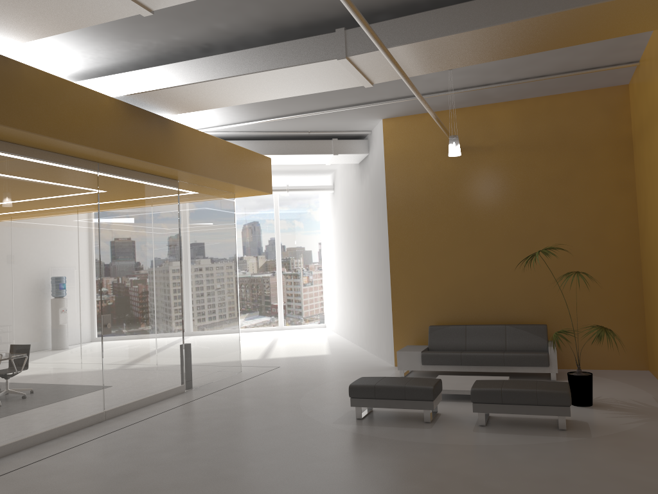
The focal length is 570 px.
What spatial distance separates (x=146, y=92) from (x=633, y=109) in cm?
712

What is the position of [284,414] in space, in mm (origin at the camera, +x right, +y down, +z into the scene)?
(-555, 2081, 7086)

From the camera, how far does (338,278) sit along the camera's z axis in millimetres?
15638

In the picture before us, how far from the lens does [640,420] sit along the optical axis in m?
6.10

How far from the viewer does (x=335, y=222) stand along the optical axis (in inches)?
618

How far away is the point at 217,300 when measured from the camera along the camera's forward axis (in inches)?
386

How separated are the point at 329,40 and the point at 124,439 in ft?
16.0

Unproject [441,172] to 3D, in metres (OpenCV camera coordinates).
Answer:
(1.99, -1.32, 10.04)

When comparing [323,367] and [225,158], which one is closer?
[225,158]

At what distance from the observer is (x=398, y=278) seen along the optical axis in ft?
33.7

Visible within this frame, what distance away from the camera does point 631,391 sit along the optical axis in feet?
24.5

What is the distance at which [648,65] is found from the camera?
7.38 metres

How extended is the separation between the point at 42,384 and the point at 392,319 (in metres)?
5.86

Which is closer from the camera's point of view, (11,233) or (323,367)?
(11,233)

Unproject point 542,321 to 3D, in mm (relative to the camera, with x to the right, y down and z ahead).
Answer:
(3511, 1223, 9393)

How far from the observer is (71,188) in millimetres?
6902

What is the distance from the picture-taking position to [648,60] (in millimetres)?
7400

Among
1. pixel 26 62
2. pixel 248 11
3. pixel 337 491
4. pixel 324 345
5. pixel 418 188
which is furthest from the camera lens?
pixel 324 345

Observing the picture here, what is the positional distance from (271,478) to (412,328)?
567 cm

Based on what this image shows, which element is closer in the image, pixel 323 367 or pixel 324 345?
pixel 323 367

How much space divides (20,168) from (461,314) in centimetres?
702

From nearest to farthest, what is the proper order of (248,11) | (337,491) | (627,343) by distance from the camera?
(337,491), (248,11), (627,343)

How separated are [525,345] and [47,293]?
6.87 meters
